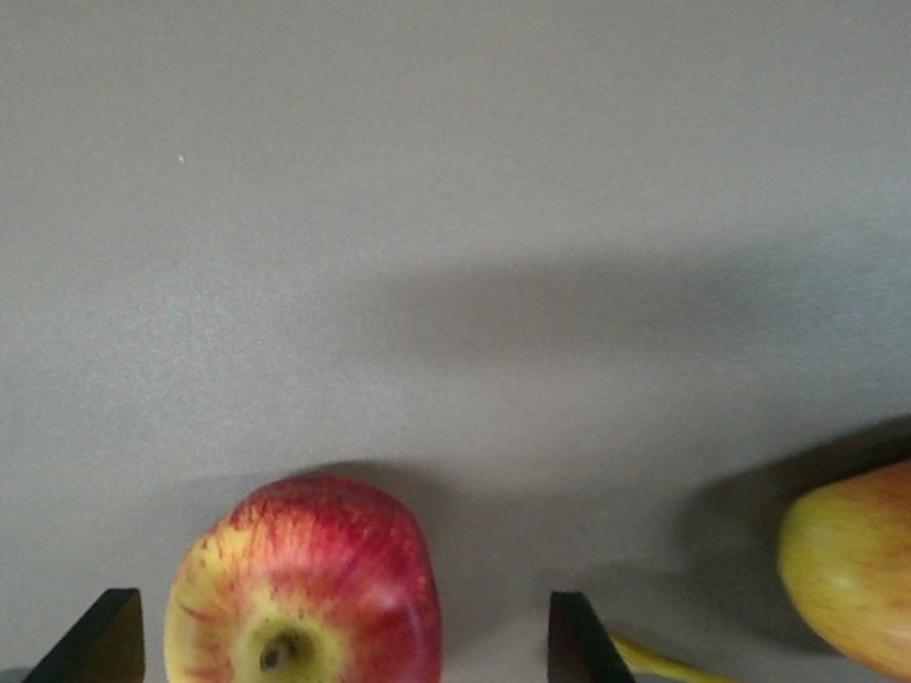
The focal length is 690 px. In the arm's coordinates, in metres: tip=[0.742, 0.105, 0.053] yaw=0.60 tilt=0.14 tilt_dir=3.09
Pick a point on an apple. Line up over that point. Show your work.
Apple: pixel (303, 650)
Going straight down, the gripper lands at: (345, 629)
Gap right in the picture: about -0.009 m
Gap up in the picture: about -0.002 m
Picture right, in the arm's axes = (cos(yaw), sin(yaw)) = (cos(0.60), sin(0.60)) = (0.825, 0.565)
Picture up, in the arm's axes = (-sin(yaw), cos(yaw)) = (-0.565, 0.825)
Move = gap right * picture right + gap up * picture up = -0.009 * (0.825, 0.565) + (-0.002) * (-0.565, 0.825) = (-0.006, -0.007) m
Target = tip + move = (0.742, 0.105) + (-0.006, -0.007) = (0.736, 0.098) m
Distance to move = sqrt((-0.006)^2 + (-0.007)^2) = 0.009 m
Lined up before the move (within 0.02 m)? 0.009 < 0.02, so yes
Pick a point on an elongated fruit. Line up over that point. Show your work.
Elongated fruit: pixel (874, 567)
Going straight down, the gripper lands at: (345, 629)
Gap right in the picture: about 0.125 m
Gap up in the picture: about 0.013 m
Picture right, in the arm's axes = (cos(yaw), sin(yaw)) = (cos(0.60), sin(0.60)) = (0.825, 0.565)
Picture up, in the arm's axes = (-sin(yaw), cos(yaw)) = (-0.565, 0.825)
Move = gap right * picture right + gap up * picture up = 0.125 * (0.825, 0.565) + 0.013 * (-0.565, 0.825) = (0.096, 0.081) m
Target = tip + move = (0.742, 0.105) + (0.096, 0.081) = (0.838, 0.186) m
Distance to move = sqrt(0.096^2 + 0.081^2) = 0.126 m
Lined up before the move (within 0.02 m)? 0.126 >= 0.02, so no
